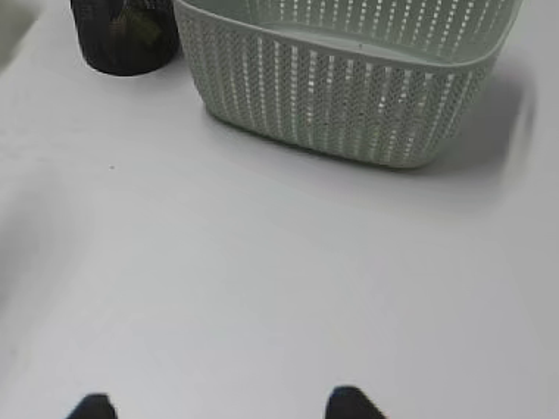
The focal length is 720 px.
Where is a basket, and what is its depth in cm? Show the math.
Position in the image: (365, 68)
Opposite edges: (191, 70), (490, 70)
Size in pixels = 490 − 191 = 299 px
True size ≈ 17.9 cm
Depth = focal length × true size ÷ size in pixels = 720 × 17.9 ÷ 299 = 43.1 cm
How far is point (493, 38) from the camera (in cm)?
44.0
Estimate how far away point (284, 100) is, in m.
0.439
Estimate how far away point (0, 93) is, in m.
0.519
